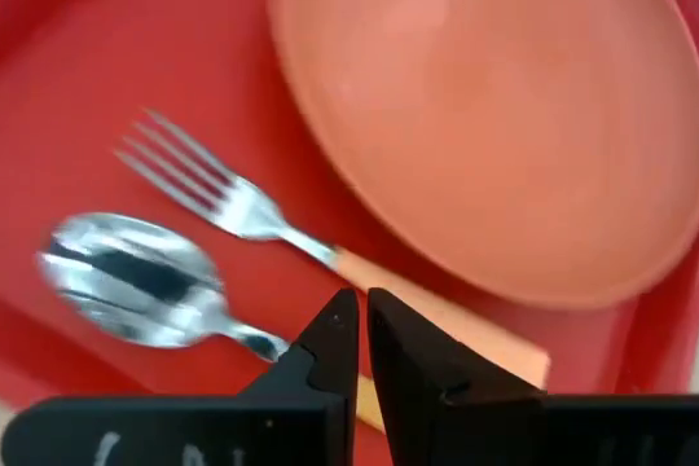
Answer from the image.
The spoon on the left side of the tool?
Answer:
Yep
